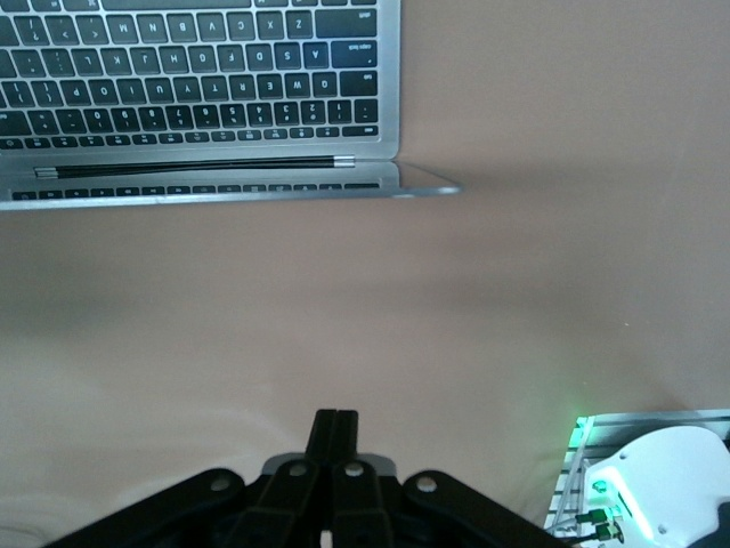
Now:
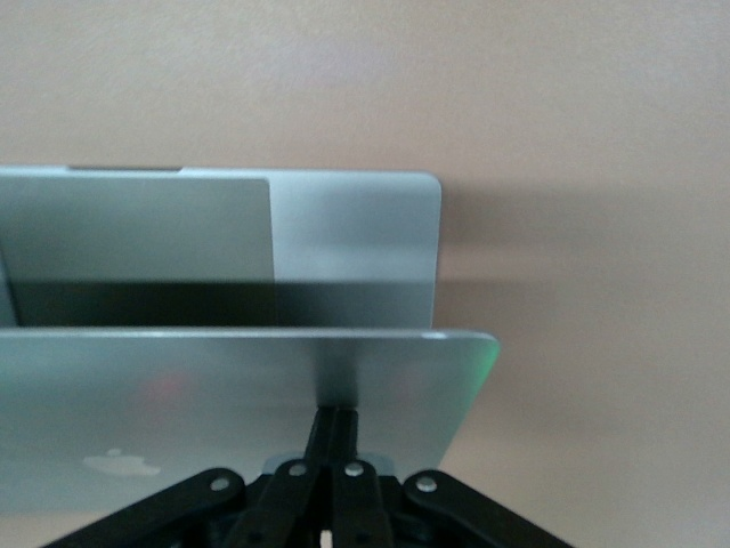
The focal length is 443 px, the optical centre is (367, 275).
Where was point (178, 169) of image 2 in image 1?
out of view
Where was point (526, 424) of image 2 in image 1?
[491, 75]
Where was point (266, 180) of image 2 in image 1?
out of view
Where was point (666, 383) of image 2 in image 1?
[615, 28]
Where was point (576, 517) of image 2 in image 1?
[539, 182]
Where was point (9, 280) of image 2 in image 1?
out of view
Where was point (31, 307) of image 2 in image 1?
out of view
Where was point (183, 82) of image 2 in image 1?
out of view
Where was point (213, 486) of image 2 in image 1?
on the gripper
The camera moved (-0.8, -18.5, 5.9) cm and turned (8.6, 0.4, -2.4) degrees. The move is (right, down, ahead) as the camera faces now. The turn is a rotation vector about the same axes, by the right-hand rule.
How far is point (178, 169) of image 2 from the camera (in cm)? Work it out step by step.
In image 1: out of view, so can't triangulate
Depth by eye ≈ 21.4 cm
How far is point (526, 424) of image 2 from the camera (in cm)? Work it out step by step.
In image 1: (491, 75)
Lens distortion: small
Without the rotation = (491, 75) rotated by (-8.6, -0.4, 2.4) degrees = (488, 156)
Parallax in y = 156 − 424 = -268 px
Pixels from centre = 156 − 275 = -119 px
Depth = (focal length × move down − pixels from centre × move ahead) ÷ parallax = (443 × (-18.5) − (-119) × 5.9) ÷ (-268) = (-8195.5 − (-702.1)) ÷ (-268) = -7493.4 ÷ (-268) = 28.0 cm
